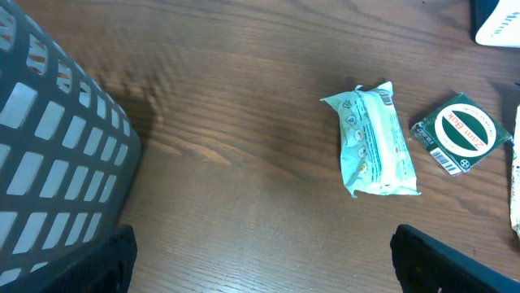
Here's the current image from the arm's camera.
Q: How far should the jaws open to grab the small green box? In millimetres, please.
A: 65 mm
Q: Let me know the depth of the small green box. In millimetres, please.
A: 260 mm
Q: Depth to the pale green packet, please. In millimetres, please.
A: 247 mm
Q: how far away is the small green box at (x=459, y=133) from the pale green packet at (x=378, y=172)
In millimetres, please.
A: 95 mm
